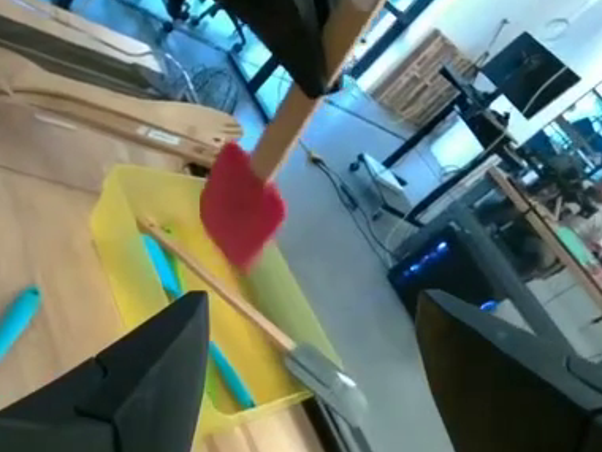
Q: Which of these is closer to the viewer: point (556, 134) or point (499, 21)?
A: point (556, 134)
Q: I want the one farther from the camera, point (10, 65) or point (523, 317).
A: point (523, 317)
Q: What's the depth to point (507, 65) (centimetres)? Roughly is fine. Leave out the unit.
A: 345
Q: How far is it from point (10, 65) over to point (499, 21) (centimetres)? Roughly is fine. Leave out the unit.
A: 571
Q: what depth is point (108, 260) at
Report lengths in centimetres. Roughly is fine. Leave out the unit.
A: 47
Q: distance camera point (471, 211)
Report lengths in centimetres. Roughly is fine. Leave out the unit.
A: 321
Q: What's the spatial distance between point (471, 211) and point (108, 260) (centimetres)? Roughly is fine. Leave out the unit.
A: 300
